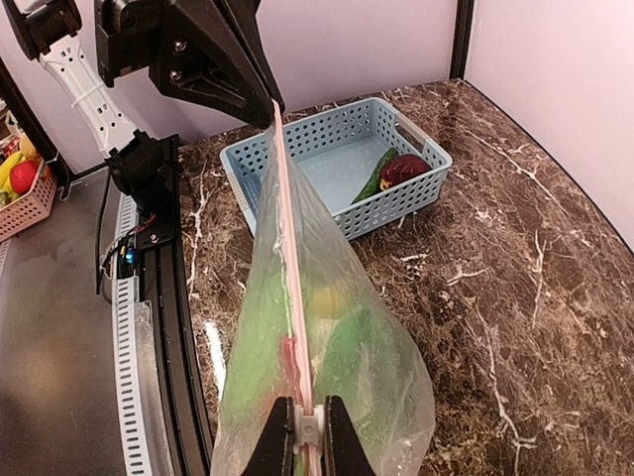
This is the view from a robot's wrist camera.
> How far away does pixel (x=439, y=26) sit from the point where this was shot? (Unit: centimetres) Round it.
It's roughly 66 centimetres from the lens.
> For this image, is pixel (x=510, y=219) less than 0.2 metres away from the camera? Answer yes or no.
no
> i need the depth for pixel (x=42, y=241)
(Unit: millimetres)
Around 559 millimetres.
